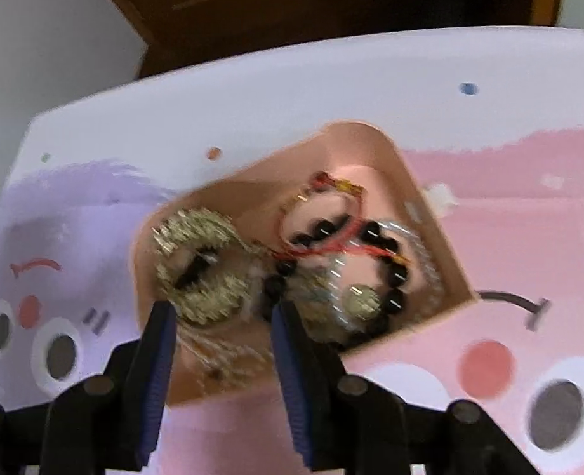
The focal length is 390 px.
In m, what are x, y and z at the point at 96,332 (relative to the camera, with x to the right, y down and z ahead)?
(-0.149, 0.077, 0.269)

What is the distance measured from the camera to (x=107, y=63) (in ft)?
3.84

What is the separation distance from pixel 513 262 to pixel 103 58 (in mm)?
1385

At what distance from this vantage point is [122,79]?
1.26 metres

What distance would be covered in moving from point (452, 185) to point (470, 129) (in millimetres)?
49

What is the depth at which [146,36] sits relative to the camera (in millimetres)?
1356

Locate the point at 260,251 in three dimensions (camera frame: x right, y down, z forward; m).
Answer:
(-0.020, 0.009, 0.244)

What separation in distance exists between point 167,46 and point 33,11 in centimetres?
66.8

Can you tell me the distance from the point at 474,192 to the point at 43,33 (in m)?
1.21

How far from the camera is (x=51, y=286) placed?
0.30 meters

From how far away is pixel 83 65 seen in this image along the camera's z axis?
3.463 feet

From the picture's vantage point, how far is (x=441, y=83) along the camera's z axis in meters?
0.27

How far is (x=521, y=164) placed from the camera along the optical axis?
23.3 centimetres

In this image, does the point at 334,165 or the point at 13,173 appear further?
the point at 13,173

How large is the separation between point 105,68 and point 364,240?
1310 mm

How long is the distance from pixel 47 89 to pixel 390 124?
107.3 centimetres

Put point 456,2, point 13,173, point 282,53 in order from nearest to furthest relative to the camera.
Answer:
1. point 282,53
2. point 13,173
3. point 456,2

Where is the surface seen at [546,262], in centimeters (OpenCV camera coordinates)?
(16.2, 1.8, 20.6)

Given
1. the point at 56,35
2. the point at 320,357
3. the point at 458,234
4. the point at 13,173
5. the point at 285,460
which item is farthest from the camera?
the point at 56,35

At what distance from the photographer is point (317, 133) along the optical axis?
22.9cm

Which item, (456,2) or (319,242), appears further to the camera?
(456,2)

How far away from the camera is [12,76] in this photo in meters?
0.79

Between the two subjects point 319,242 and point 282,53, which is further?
point 282,53
